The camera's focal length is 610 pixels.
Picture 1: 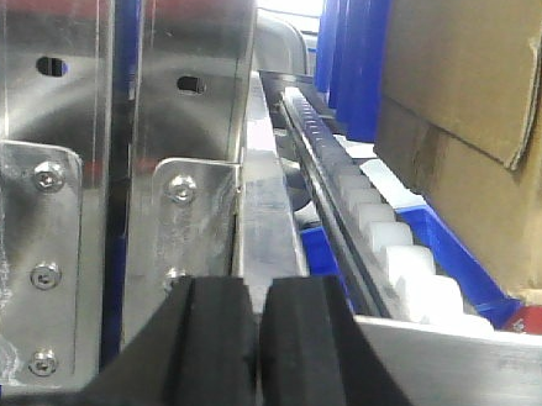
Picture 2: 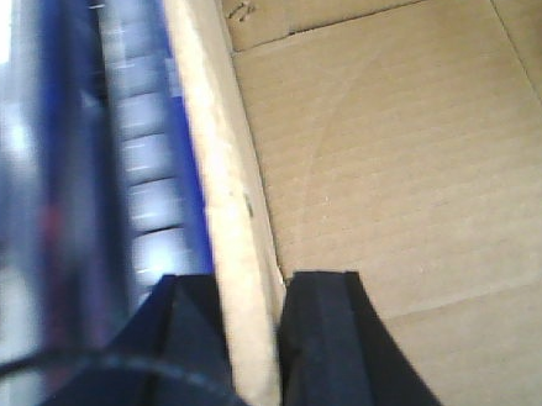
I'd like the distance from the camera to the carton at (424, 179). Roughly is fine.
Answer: 31 cm
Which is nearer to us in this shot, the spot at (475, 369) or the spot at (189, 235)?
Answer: the spot at (475, 369)
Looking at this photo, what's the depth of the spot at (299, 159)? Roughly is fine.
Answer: 32 cm
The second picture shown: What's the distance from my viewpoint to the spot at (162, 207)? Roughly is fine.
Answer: 37 cm
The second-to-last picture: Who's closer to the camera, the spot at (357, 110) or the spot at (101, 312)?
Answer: the spot at (101, 312)
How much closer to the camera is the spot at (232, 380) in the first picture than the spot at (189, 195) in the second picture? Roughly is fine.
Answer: 28 cm
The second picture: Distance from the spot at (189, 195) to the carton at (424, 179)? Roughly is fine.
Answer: 14 cm
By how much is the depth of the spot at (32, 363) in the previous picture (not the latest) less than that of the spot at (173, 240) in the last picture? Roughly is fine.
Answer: 6 cm
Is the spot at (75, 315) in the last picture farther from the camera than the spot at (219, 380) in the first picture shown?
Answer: yes
